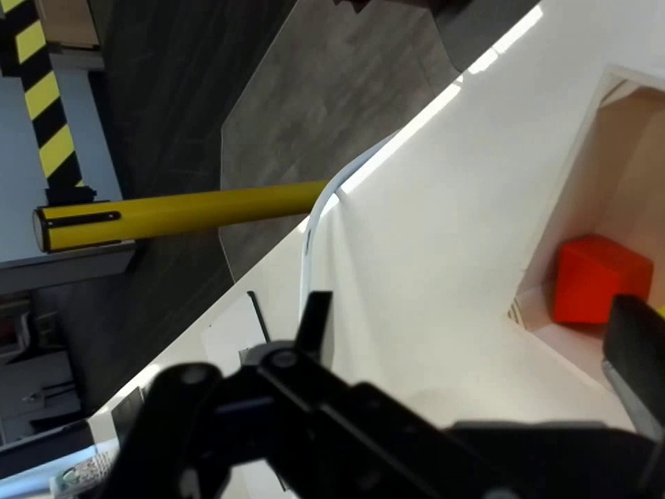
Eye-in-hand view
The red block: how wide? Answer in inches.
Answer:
2 in
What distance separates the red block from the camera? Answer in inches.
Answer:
10 in
